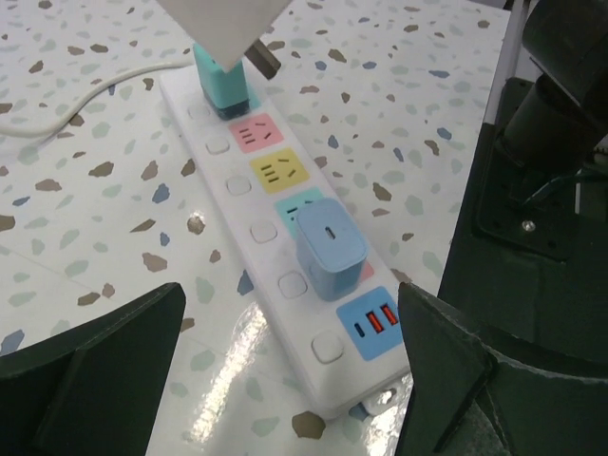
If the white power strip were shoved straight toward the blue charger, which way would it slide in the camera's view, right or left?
Right.

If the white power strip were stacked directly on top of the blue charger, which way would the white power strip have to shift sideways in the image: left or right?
Right.

